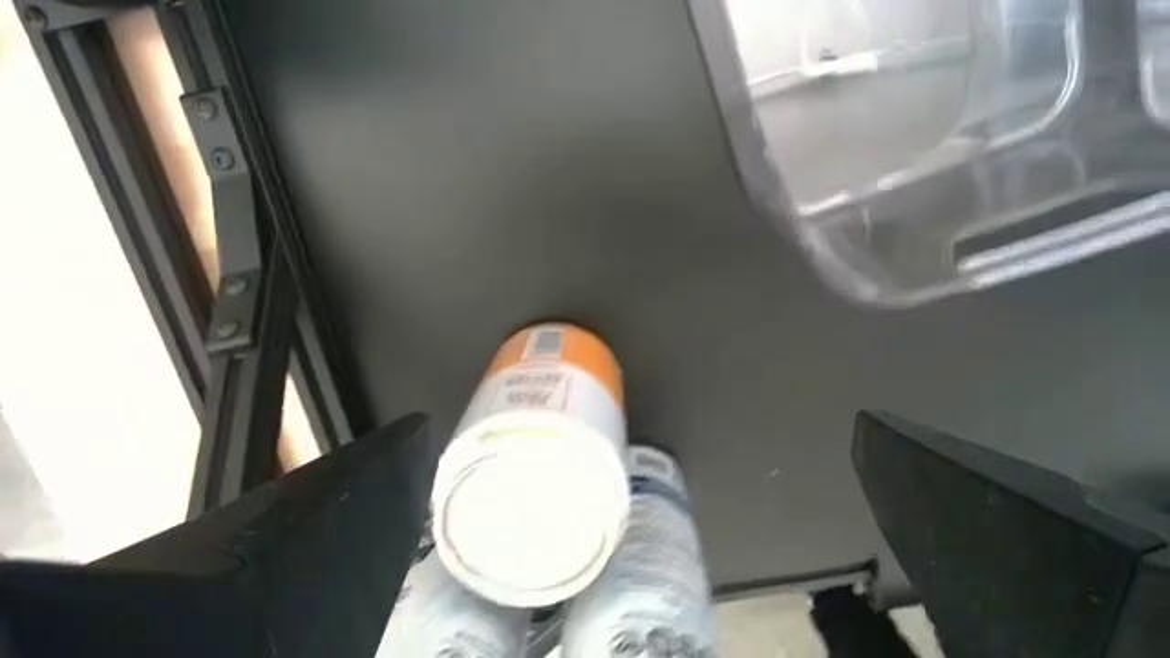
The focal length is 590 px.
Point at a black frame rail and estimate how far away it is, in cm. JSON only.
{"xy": [249, 335], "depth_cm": 23.3}
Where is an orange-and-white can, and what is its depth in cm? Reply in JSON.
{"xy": [531, 499], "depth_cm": 18.9}
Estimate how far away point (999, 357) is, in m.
0.292
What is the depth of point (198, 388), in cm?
28.5
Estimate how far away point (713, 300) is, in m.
0.289
